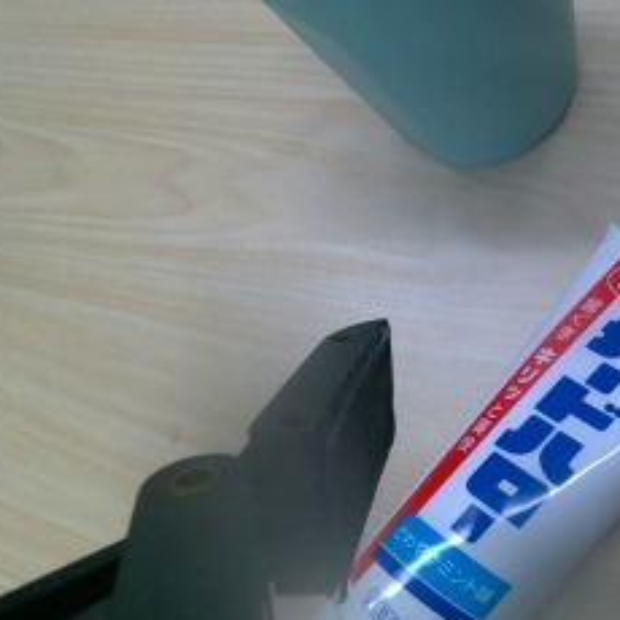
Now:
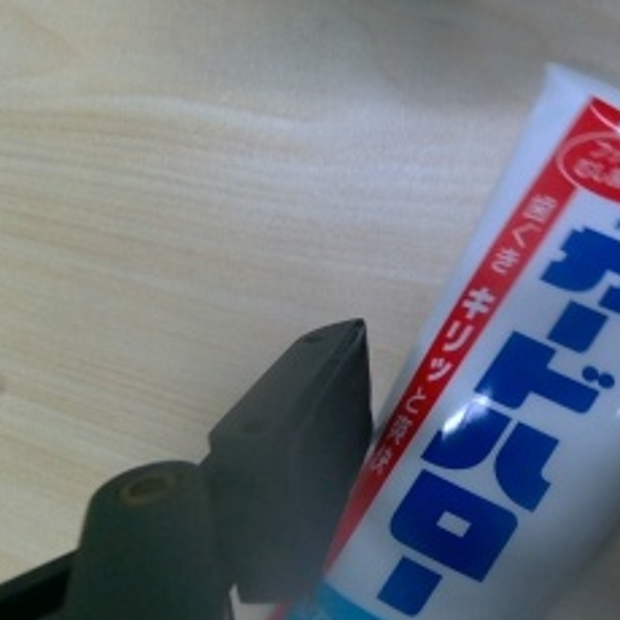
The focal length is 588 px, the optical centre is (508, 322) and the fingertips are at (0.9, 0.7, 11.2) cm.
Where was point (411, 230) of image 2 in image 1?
[489, 327]
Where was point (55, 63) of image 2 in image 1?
[256, 221]
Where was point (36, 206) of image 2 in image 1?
[225, 311]
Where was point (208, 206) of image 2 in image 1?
[347, 311]
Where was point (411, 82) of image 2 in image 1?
[493, 235]
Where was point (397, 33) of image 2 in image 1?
[485, 206]
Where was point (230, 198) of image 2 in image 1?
[363, 306]
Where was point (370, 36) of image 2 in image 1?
[468, 208]
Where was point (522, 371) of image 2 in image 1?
[566, 400]
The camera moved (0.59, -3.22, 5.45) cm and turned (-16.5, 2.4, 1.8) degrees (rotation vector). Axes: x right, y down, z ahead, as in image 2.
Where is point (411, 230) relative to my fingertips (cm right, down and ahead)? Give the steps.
Same point in image 1: (489, 327)
Lens distortion: small
Without the rotation = (489, 327) rotated by (16.5, -2.4, -1.8) degrees = (460, 154)
Shift in y = 154 - 230 = -76 px
Pixels from centre = 154 - 322 = -168 px
Depth = (focal length · move down - pixels from centre · move ahead) / shift = (588 · (-3.22) - (-168) · 5.45) / (-76) = (-1893.36 - (-915.6)) / (-76) = -977.76 / (-76) = 12.9 cm
Right of the camera = (x - centre x) · depth / focal length = (411 - 508) · 12.9 / 588 = -2.1 cm
Down from the camera = (y - centre y) · depth / focal length = (230 - 322) · 12.9 / 588 = -2.0 cm
From the fingertips = (right, down, depth) - fingertips = (-2.1, -2.0, 12.9) - (0.9, 0.7, 11.2) = (-3.0, -2.7, 1.7) cm
Between the fingers? no
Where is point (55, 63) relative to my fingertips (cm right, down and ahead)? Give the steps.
Same point in image 1: (256, 221)
Lens distortion: small
Without the rotation = (256, 221) rotated by (16.5, -2.4, -1.8) degrees = (193, 38)
Shift in x = 193 - 55 = 138 px
Pixels from centre = 193 - 508 = -315 px
Depth = (focal length · move right - pixels from centre · move ahead) / shift = (588 · 0.59 - (-315) · 5.45) / 138 = (346.92 - (-1716.75)) / 138 = 2063.67 / 138 = 15.0 cm
Right of the camera ≈ -11.7 cm
Down from the camera ≈ -6.7 cm
From the fingertips = (right, down, depth) - fingertips = (-11.7, -6.7, 15.0) - (0.9, 0.7, 11.2) = (-12.6, -7.4, 3.8) cm
Between the fingers? no
